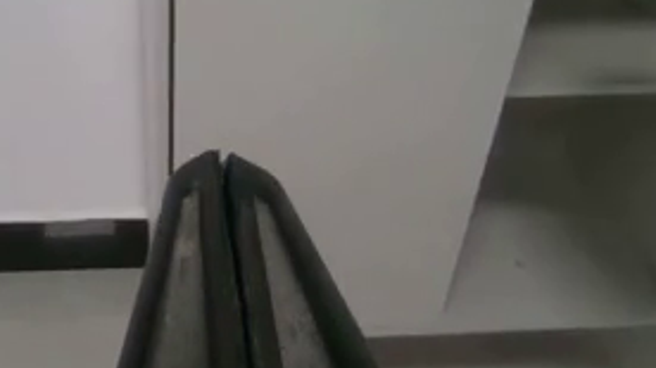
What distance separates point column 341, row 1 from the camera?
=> around 44.1 centimeters
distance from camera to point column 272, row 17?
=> around 43.3 centimeters
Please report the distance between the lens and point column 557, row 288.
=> around 69.1 centimeters
